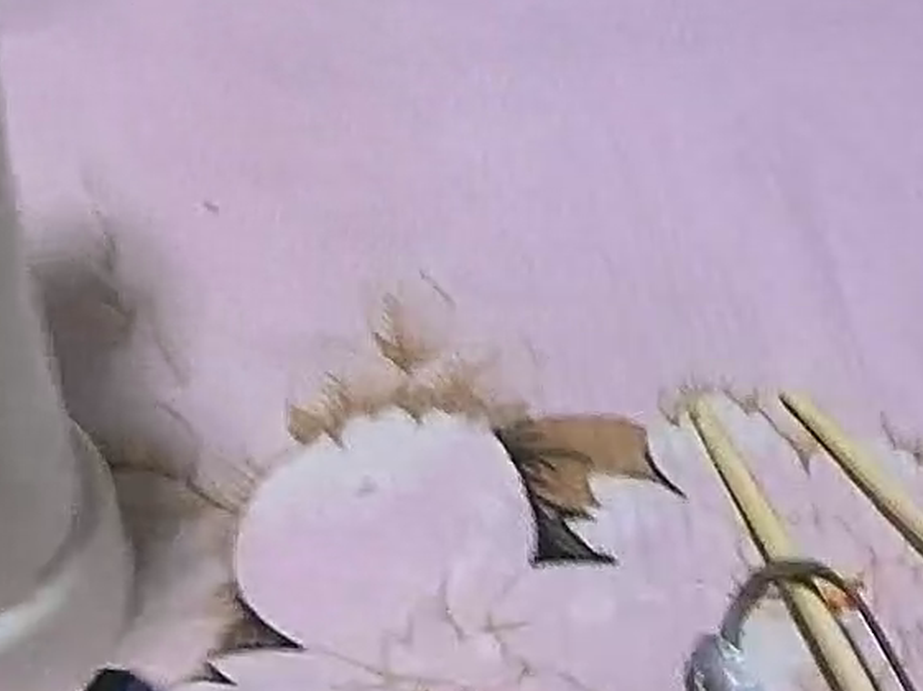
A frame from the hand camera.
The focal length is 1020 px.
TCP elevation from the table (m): 0.026
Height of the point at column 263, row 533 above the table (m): 0.000
